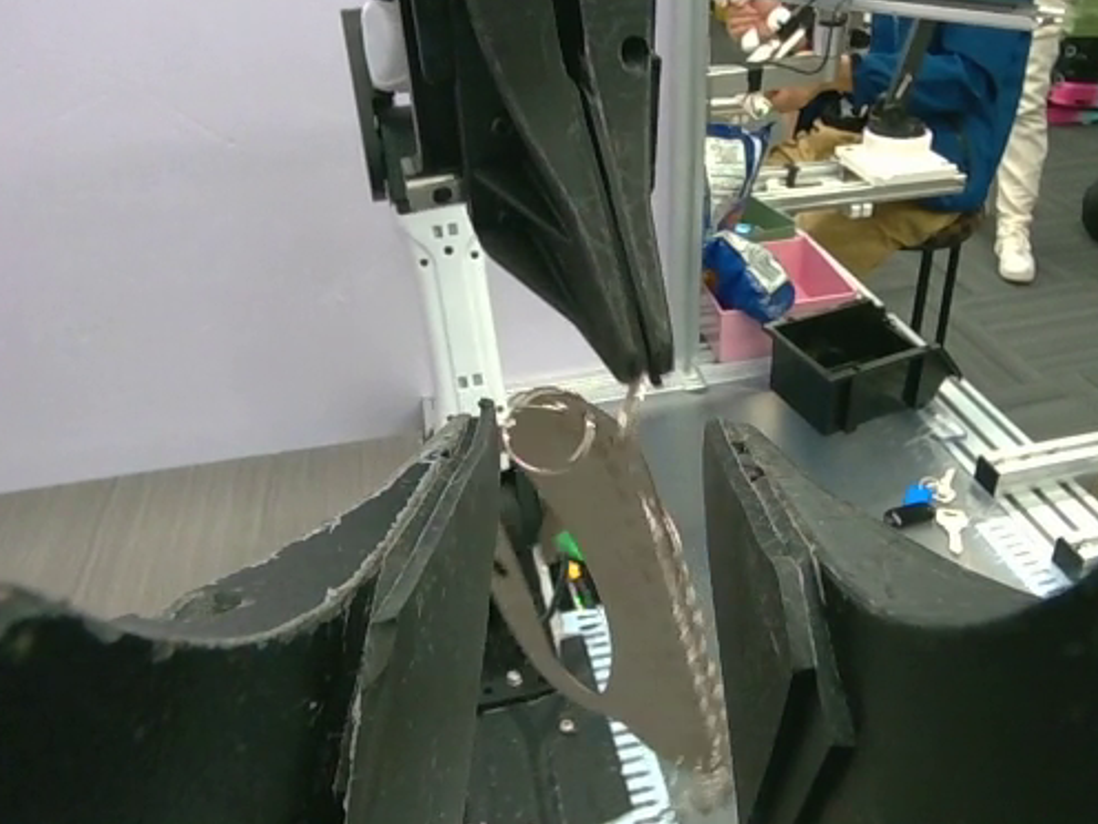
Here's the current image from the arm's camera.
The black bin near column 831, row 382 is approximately 6.7 in in width.
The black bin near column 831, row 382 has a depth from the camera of 33.2 in.
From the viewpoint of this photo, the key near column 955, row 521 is 30.4 in away.
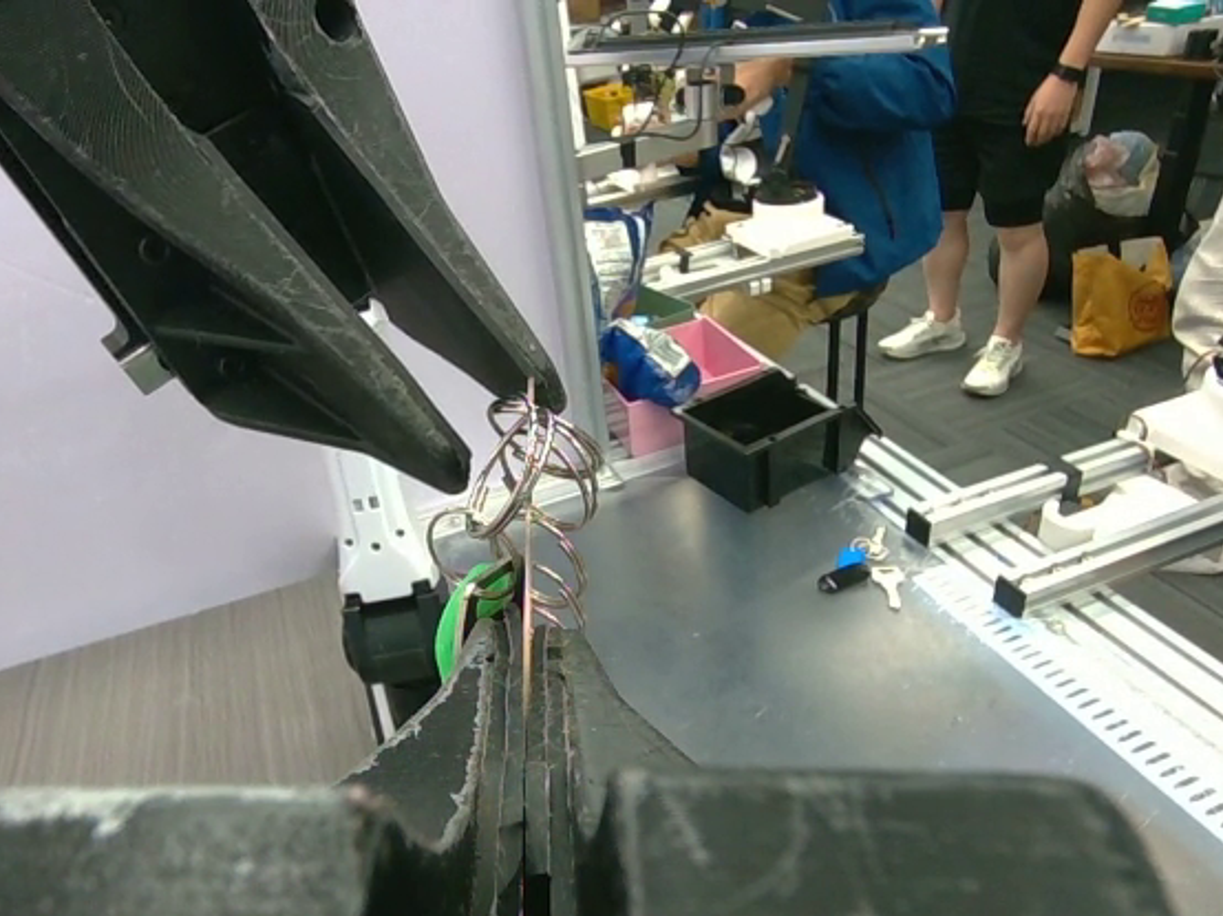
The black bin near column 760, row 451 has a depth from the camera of 32.1 in.
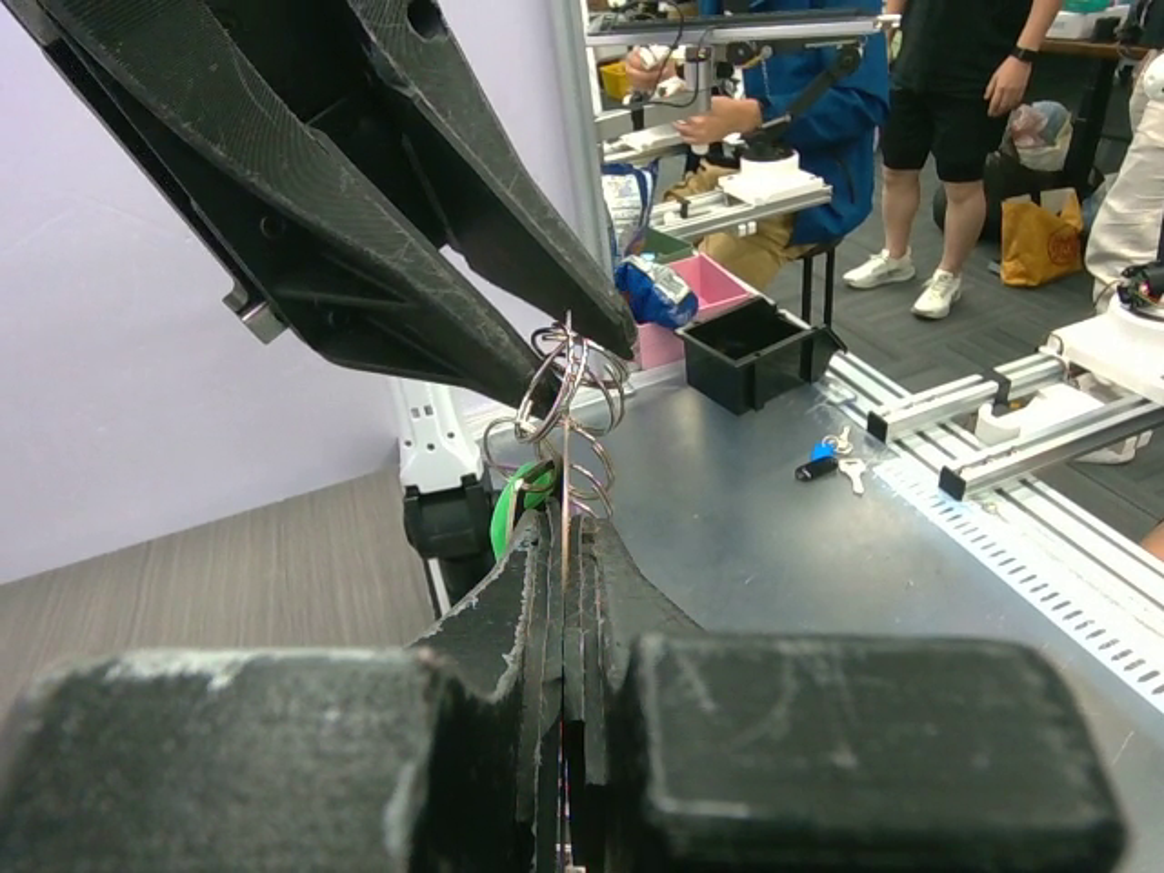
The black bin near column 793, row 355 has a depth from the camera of 33.9 in.
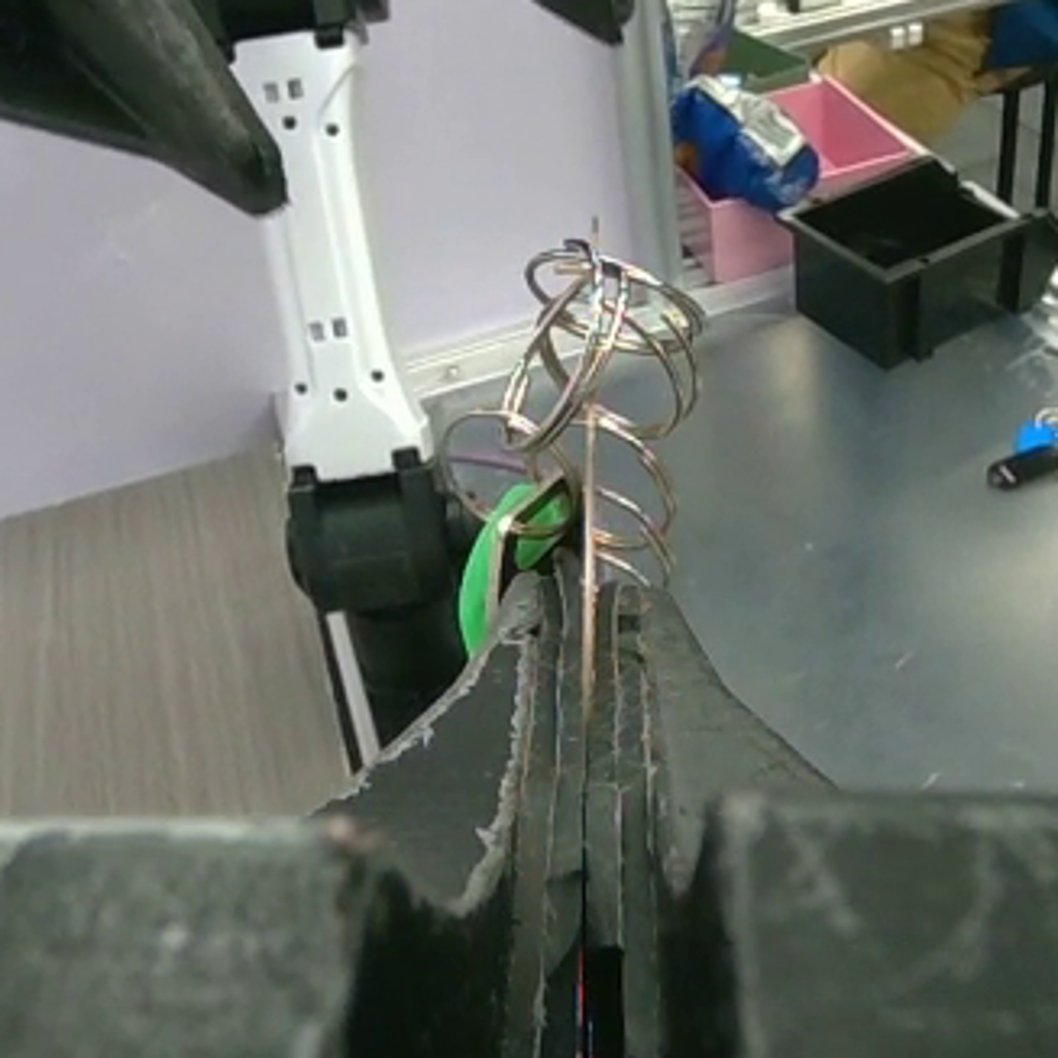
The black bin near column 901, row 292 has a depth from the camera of 31.9 in.
